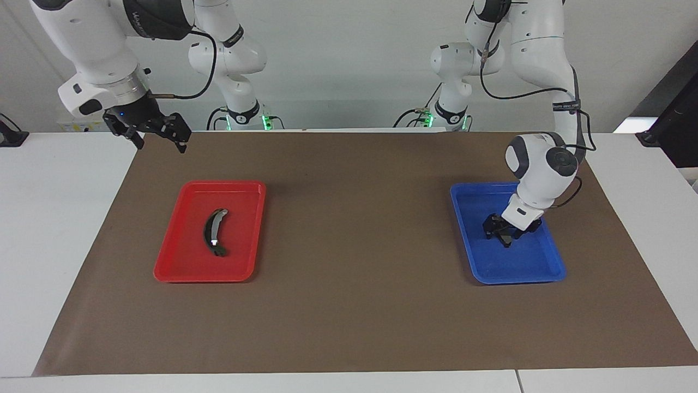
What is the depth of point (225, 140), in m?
1.21
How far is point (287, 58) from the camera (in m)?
1.68
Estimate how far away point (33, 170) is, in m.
1.10
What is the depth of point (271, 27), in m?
1.54
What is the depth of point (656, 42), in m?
1.68
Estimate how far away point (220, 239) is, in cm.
96.3
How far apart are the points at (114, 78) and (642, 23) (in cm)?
217.9
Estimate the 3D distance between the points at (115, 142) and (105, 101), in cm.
77.4
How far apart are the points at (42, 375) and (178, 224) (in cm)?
44.1
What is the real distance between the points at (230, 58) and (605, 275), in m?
1.30
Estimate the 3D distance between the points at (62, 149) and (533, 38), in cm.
148.1
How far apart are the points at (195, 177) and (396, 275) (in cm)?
72.2
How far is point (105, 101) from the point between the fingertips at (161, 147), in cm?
19.2
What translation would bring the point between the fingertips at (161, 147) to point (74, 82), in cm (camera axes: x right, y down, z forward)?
-3.2, -7.6, -19.1
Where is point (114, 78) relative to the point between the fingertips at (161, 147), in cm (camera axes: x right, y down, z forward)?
4.3, -7.7, -20.8
